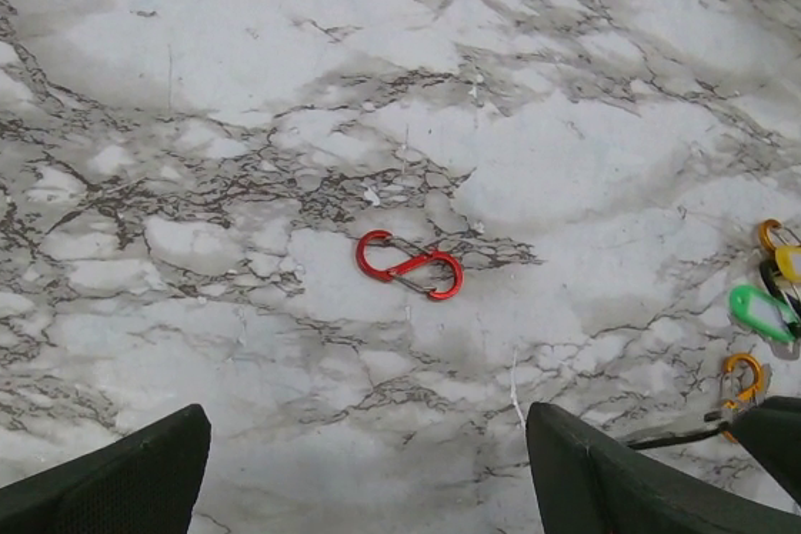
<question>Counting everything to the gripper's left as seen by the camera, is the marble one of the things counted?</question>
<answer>yes</answer>
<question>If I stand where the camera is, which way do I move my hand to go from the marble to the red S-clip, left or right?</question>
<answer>right</answer>
